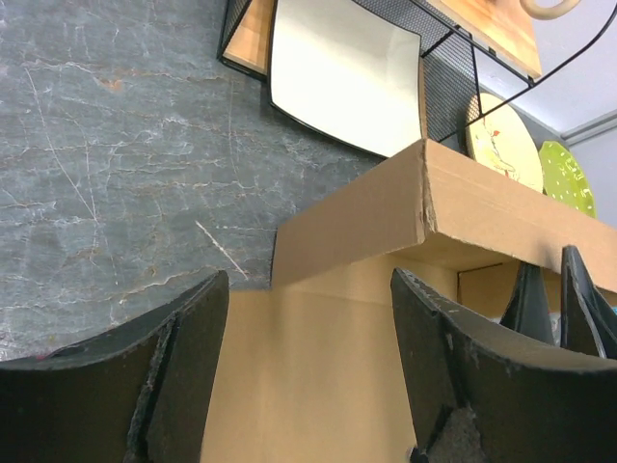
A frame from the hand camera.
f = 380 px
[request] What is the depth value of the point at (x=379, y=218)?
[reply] 232 millimetres
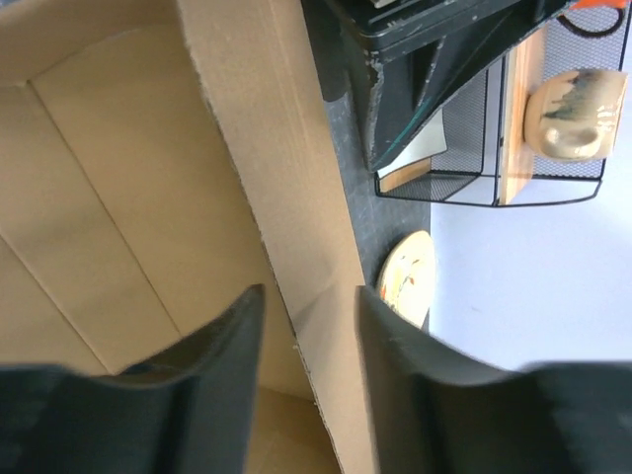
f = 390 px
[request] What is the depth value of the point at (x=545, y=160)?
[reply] 536 millimetres
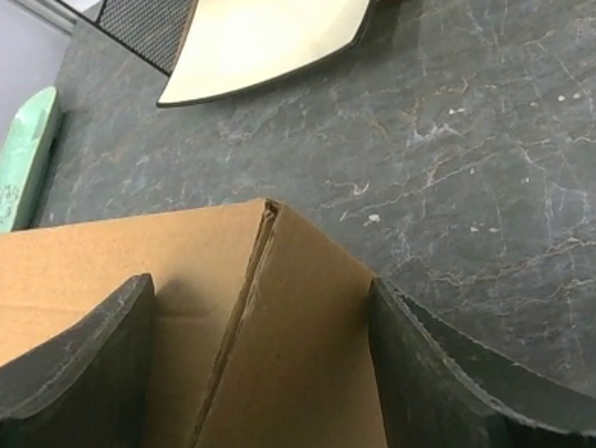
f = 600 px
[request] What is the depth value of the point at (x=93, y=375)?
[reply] 92 millimetres
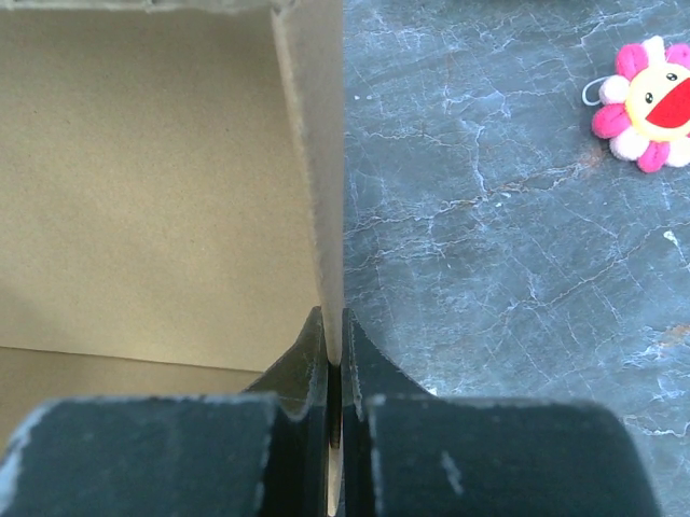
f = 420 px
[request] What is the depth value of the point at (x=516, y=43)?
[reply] 247 millimetres
